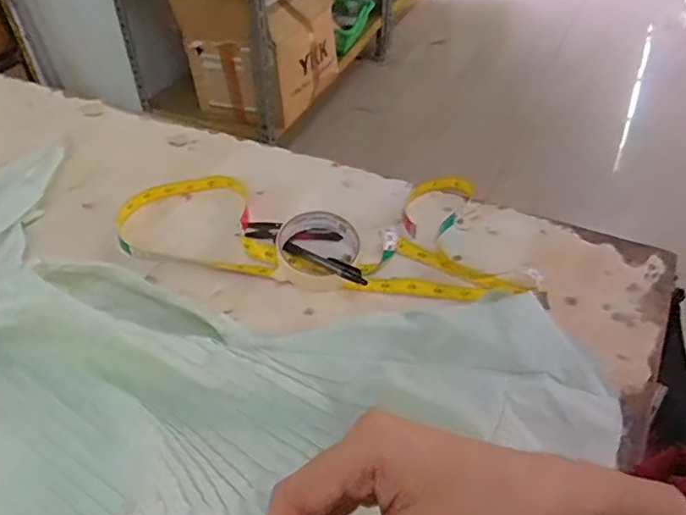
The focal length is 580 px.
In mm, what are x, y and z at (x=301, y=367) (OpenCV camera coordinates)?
(-35, 91, 476)

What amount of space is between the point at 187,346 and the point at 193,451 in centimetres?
8.4

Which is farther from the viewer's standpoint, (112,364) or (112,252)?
(112,252)

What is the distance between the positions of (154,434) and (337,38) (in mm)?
1874

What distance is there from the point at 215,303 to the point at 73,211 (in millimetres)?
234

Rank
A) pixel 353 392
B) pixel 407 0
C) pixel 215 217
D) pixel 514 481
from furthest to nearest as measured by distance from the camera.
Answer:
1. pixel 407 0
2. pixel 215 217
3. pixel 353 392
4. pixel 514 481

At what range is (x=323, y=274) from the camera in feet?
1.88

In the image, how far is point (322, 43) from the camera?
1.87 m

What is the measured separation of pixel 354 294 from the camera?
56.1 centimetres

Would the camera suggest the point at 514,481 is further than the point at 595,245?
No

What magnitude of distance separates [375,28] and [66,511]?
219.2cm

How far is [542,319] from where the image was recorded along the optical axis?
19.31 inches

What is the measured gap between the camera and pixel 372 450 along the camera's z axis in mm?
230

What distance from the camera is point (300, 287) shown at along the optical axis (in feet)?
1.87

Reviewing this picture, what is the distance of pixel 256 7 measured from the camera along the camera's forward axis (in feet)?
5.04

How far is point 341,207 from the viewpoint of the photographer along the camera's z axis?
2.193ft

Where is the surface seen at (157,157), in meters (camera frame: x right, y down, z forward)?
(-0.240, -0.128, 0.741)

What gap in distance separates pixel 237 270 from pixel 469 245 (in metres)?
0.24

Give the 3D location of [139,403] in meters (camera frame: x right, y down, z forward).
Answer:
(-0.160, 0.115, 0.443)

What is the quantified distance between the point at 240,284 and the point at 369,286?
0.420 ft

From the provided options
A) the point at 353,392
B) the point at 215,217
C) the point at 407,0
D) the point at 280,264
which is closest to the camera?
the point at 353,392

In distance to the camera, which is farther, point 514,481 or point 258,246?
point 258,246

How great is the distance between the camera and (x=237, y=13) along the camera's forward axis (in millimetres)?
1566
